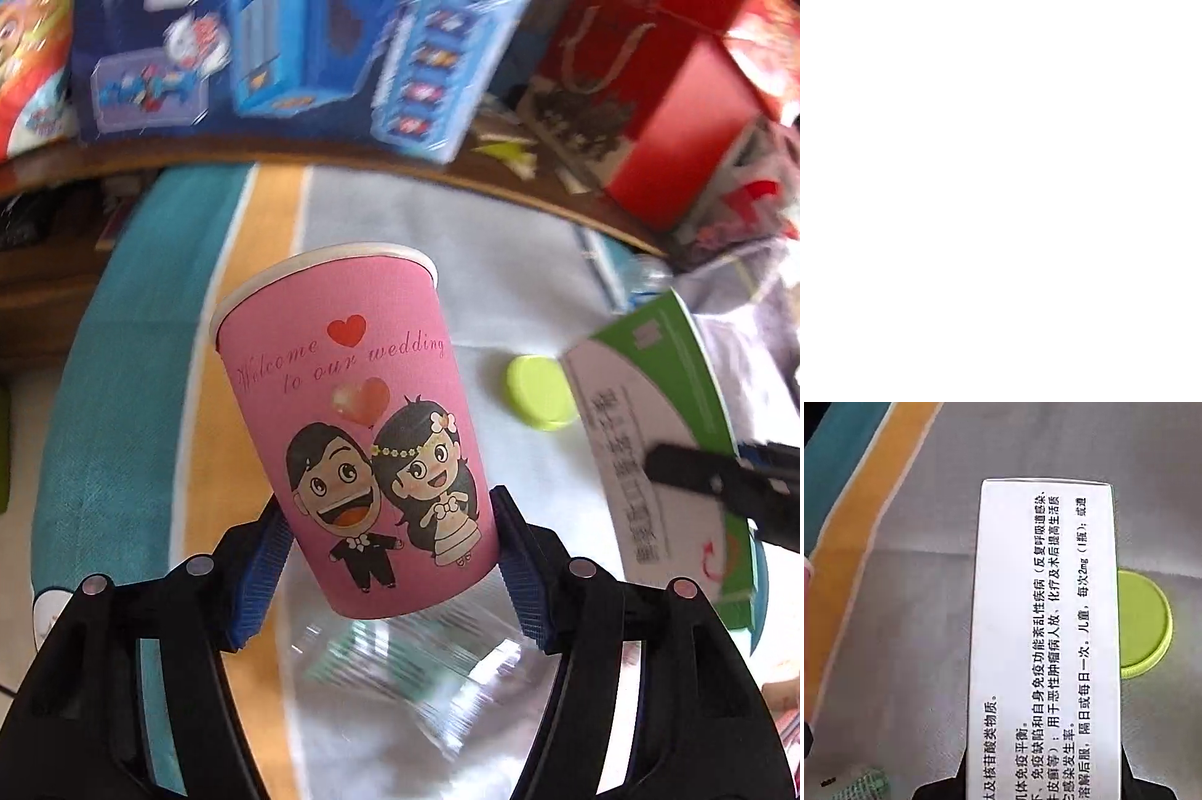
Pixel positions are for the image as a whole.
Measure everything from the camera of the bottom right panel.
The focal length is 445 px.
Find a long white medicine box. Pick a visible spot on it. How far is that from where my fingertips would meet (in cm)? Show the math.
Where the fingertips would meet: pixel (1047, 762), depth ~ 12.9 cm
Long white medicine box: pixel (1043, 752), depth ~ 8.9 cm
Ahead = object depth - fingertip depth = 8.9 - 12.9 = -4.0 cm
Right of the fingertips ~ -0.1 cm
Down from the fingertips ~ -1.4 cm
Total distance = sqrt(ahead**2 + right**2 + down**2) = sqrt((-4.0)**2 + (-0.1)**2 + (-1.4)**2) = 4.2 cm
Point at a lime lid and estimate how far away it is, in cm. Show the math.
Location: (1144, 623)
Opposite edges: (1144, 575), (1147, 671)
Span in the image = sqrt((1147 - 1144)**2 + (671 - 575)**2) = 96 px
Actual span ~ 4.8 cm
Distance = focal length * actual span / span in the image = 445 * 4.8 / 96 = 22.2 cm
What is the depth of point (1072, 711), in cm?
9.1
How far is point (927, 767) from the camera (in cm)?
22.3
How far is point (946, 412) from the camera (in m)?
0.318
